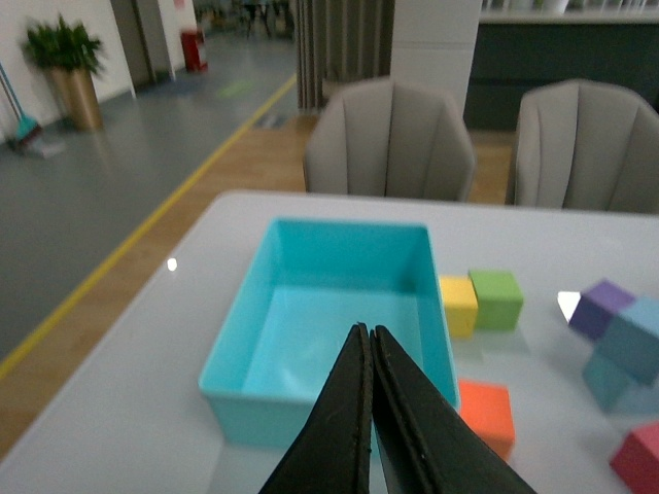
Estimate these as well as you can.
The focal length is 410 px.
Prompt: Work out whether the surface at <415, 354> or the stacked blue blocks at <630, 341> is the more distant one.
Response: The surface at <415, 354>

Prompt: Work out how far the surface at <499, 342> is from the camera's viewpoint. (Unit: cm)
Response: 55.3 cm

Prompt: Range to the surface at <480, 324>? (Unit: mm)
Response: 560 mm

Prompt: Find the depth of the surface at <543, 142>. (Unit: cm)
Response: 99.3 cm

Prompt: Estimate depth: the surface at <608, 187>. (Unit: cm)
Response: 101.9 cm

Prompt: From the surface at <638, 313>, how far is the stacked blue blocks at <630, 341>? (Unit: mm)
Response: 30 mm

